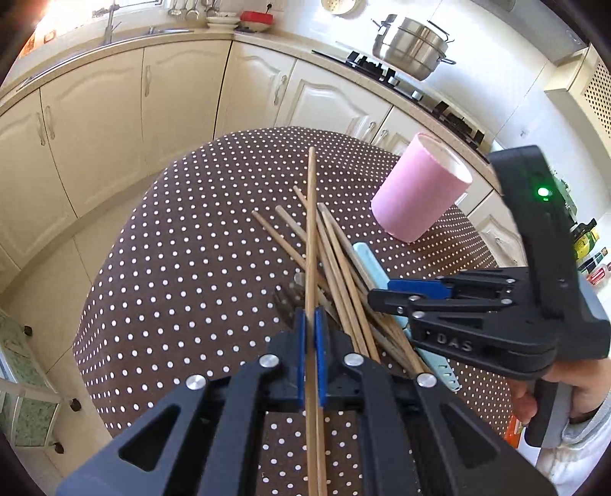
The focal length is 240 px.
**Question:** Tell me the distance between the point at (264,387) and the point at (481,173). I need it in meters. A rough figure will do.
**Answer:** 0.75

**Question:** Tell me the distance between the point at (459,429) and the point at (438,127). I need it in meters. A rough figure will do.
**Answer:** 0.73

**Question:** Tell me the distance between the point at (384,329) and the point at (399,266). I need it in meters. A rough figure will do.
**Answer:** 0.09

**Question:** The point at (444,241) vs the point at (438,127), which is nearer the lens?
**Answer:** point at (444,241)

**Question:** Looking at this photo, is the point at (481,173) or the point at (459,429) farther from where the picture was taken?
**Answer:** point at (481,173)

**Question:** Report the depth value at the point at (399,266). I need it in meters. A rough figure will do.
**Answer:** 0.24

